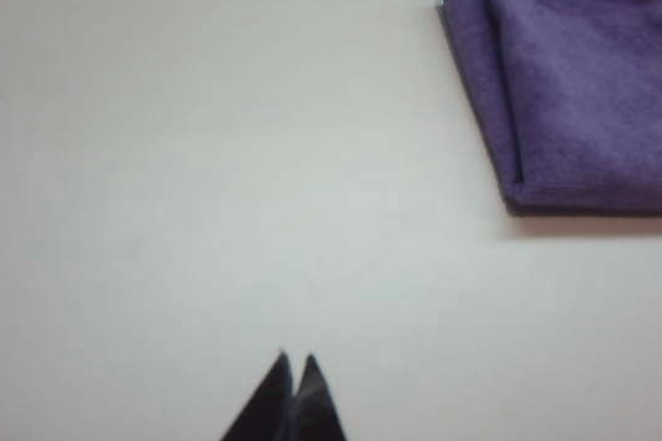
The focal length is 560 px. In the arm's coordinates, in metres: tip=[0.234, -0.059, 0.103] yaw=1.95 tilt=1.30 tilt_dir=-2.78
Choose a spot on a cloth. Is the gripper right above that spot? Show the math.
Cloth: pixel (598, 90)
Where the gripper would land: below the picture
Error right in the picture ≈ 0.128 m
Error up in the picture ≈ 0.170 m
Picture right, in the arm's axes = (cos(yaw), sin(yaw)) = (cos(1.95), sin(1.95)) = (-0.370, 0.929)
Picture up, in the arm's axes = (-sin(yaw), cos(yaw)) = (-0.929, -0.370)
Move = error right · picture right + error up · picture up = 0.128 · (-0.370, 0.929) + 0.170 · (-0.929, -0.370) = (-0.205, 0.056) m
New position = tip + move = (0.234, -0.059) + (-0.205, 0.056) = (0.029, -0.003) m
Length of the move = √((-0.205)² + 0.056²) = 0.213 m
Lined up (within 0.02 m)? 0.213 ≥ 0.02, so no
